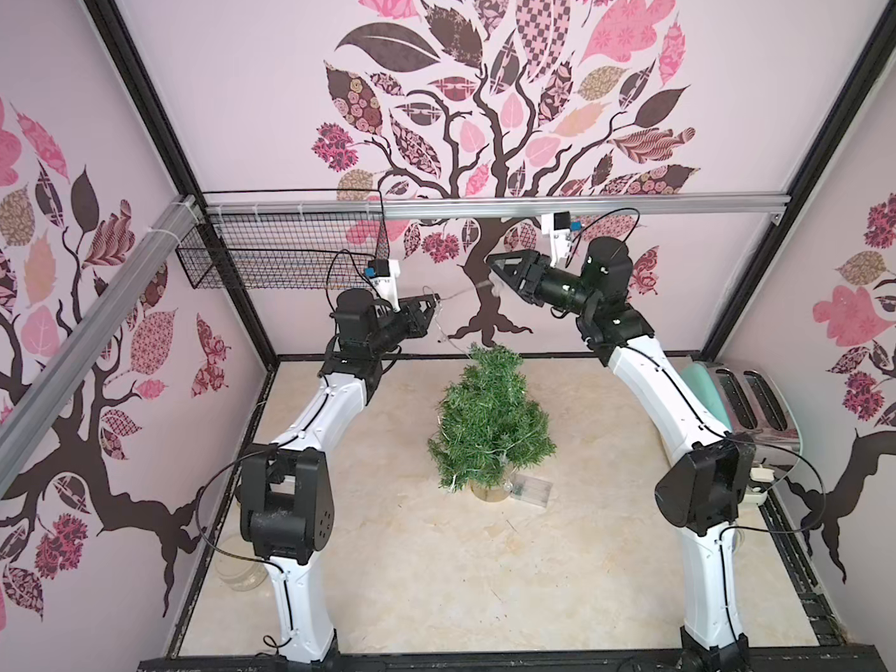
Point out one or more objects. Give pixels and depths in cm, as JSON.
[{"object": "small green christmas tree", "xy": [486, 429], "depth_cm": 74.8}, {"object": "clear battery box", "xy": [530, 489], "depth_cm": 98.2}]
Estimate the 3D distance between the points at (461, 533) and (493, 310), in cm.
56.8
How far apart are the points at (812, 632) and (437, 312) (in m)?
0.869
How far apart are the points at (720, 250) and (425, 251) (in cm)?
68.8
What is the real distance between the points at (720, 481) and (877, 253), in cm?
53.0
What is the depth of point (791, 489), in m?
0.987
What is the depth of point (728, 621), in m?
0.638
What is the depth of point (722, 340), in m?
1.218
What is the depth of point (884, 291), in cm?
75.5
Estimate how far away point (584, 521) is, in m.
0.939
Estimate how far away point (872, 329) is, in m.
0.783
